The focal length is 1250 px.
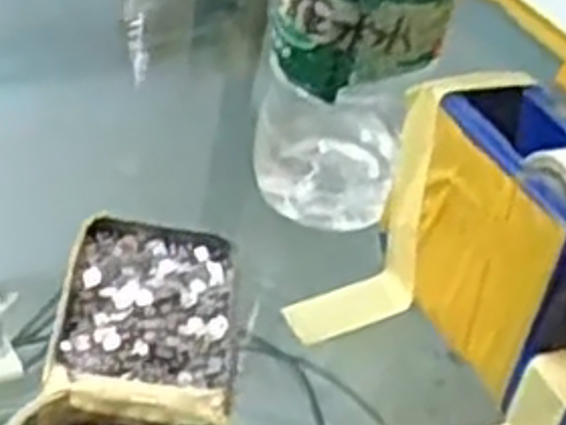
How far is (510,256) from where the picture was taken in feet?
1.436

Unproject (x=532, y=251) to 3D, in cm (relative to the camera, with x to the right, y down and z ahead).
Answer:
(8.0, 1.2, 42.8)

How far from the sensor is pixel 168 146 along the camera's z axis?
895 mm

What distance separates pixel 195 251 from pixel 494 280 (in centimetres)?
11.0

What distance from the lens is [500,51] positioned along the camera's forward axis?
2.309ft

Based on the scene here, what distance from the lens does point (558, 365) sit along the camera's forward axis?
434mm

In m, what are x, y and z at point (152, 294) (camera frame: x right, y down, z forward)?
(-0.047, 0.029, 0.453)

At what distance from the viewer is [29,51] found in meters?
0.885

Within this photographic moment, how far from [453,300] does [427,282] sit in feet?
0.052

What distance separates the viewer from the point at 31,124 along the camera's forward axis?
882 millimetres

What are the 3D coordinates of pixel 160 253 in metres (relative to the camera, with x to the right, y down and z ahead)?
(-0.046, 0.016, 0.473)

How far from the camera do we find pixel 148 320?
1.456 ft

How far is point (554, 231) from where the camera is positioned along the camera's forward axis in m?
0.416

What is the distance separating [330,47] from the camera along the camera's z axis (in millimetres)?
470
